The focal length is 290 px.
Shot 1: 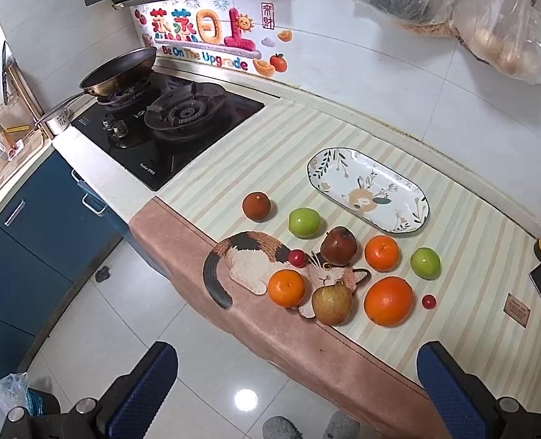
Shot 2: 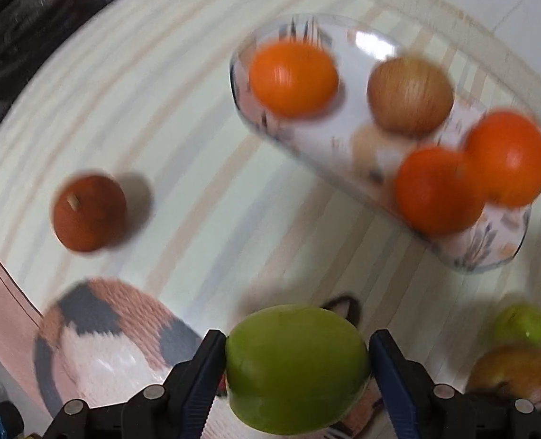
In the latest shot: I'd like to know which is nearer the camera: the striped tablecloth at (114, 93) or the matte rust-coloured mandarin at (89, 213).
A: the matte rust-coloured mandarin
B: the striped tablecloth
A
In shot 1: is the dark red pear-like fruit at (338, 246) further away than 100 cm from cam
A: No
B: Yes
A
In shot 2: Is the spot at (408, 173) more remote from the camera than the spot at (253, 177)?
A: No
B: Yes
A
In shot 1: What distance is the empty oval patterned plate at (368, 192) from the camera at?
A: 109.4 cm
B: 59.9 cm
B
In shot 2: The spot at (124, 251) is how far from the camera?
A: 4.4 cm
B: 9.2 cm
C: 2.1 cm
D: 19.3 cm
D
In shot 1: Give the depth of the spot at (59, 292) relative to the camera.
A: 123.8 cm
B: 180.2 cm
A
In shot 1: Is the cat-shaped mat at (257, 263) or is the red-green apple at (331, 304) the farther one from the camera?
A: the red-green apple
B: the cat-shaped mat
B
